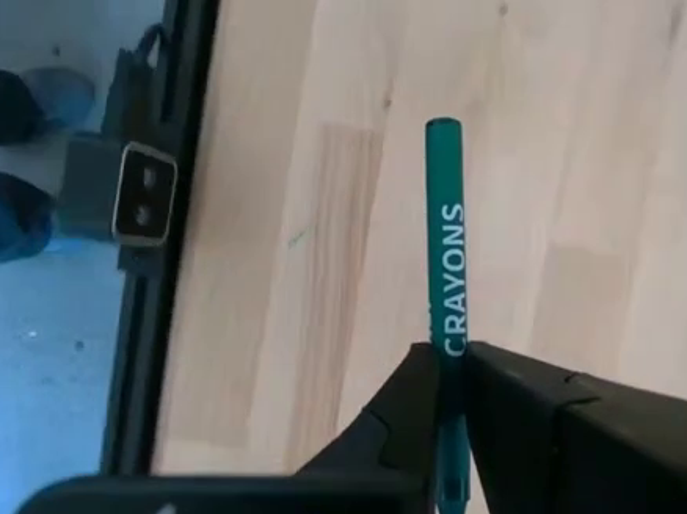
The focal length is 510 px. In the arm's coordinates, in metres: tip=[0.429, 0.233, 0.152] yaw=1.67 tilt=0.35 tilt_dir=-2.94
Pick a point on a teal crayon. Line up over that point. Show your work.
Teal crayon: pixel (446, 275)
Going straight down, the gripper lands at: (428, 312)
Error right in the image ≈ -0.001 m
Error up in the image ≈ 0.019 m
Image right, in the arm's axes = (cos(yaw), sin(yaw)) = (cos(1.67), sin(1.67)) = (-0.099, 0.995)
Image up, in the arm's axes = (-sin(yaw), cos(yaw)) = (-0.995, -0.099)
Move = error right * image right + error up * image up = -0.001 * (-0.099, 0.995) + 0.019 * (-0.995, -0.099) = (-0.019, -0.003) m
Target = tip + move = (0.429, 0.233) + (-0.019, -0.003) = (0.410, 0.230) m
Distance to move = sqrt((-0.019)^2 + (-0.003)^2) = 0.019 m
Already lined up (within 0.02 m)? 0.019 < 0.02, so yes
